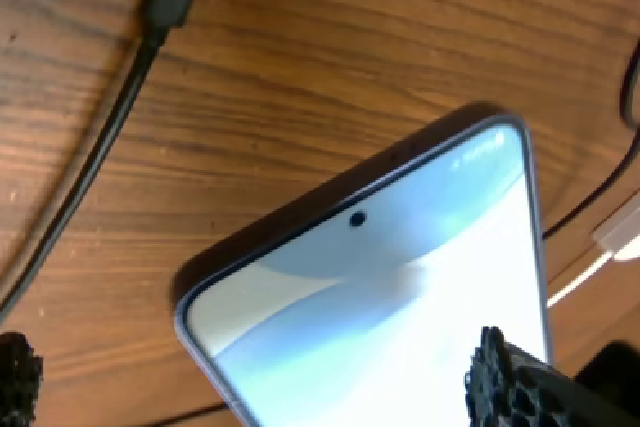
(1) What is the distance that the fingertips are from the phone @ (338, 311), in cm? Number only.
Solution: 2.1
